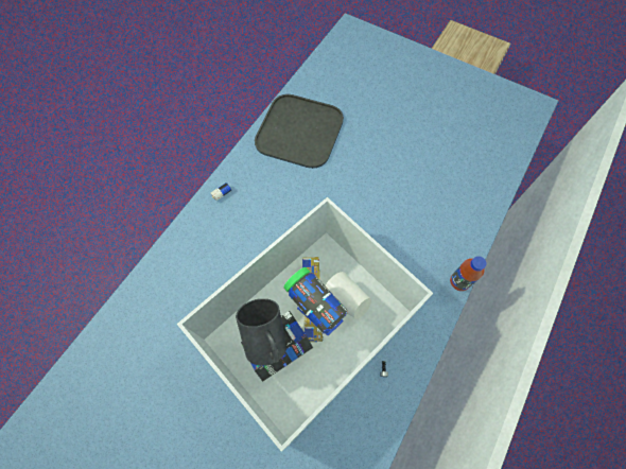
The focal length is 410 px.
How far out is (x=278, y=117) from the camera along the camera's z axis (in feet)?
3.939

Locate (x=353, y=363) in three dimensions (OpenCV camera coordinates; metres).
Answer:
(0.091, 0.288, 0.912)

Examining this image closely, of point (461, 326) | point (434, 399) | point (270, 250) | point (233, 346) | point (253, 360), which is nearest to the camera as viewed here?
point (253, 360)

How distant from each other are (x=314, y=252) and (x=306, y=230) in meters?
0.111

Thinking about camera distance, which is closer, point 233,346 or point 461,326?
point 233,346

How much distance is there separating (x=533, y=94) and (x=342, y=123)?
0.592 meters

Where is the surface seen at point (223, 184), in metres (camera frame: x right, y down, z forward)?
(-0.242, -0.136, 1.113)

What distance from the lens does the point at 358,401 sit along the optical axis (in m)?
0.882

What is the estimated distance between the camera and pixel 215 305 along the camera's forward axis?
0.846 metres

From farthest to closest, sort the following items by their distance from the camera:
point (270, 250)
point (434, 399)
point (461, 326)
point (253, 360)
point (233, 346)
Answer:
point (461, 326) → point (434, 399) → point (233, 346) → point (270, 250) → point (253, 360)

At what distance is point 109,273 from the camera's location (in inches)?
67.16

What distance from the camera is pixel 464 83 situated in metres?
1.249

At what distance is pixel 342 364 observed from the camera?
35.90 inches

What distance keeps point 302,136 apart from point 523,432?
127.7 cm

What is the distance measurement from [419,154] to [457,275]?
38.2 cm

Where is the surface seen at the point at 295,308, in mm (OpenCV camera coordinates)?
(-41, 174, 966)

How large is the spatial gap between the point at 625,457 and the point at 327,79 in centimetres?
163.3

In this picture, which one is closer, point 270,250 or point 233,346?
point 270,250

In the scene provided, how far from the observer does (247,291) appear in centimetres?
92.6

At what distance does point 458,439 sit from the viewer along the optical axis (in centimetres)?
87.6

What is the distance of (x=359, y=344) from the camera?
0.929 metres

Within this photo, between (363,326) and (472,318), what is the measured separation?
57.5cm

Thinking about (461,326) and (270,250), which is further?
(461,326)
